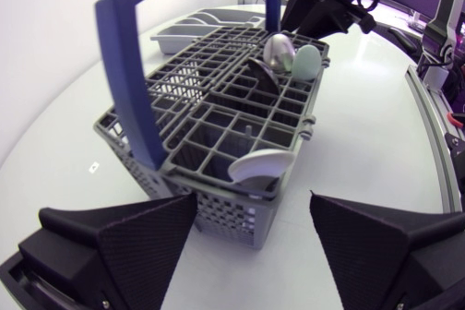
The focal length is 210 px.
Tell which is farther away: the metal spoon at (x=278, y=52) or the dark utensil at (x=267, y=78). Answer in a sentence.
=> Of the metal spoon at (x=278, y=52) and the dark utensil at (x=267, y=78), the one sitting further away is the metal spoon.
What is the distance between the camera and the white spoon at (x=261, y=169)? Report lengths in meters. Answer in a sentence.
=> The z-distance from the camera to the white spoon at (x=261, y=169) is 0.09m.
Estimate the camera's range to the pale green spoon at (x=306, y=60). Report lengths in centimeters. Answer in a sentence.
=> Measured from the camera, the pale green spoon at (x=306, y=60) is 14cm away.
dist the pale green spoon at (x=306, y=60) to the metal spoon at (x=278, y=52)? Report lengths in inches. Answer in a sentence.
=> The actual distance between the pale green spoon at (x=306, y=60) and the metal spoon at (x=278, y=52) is close to 1in.
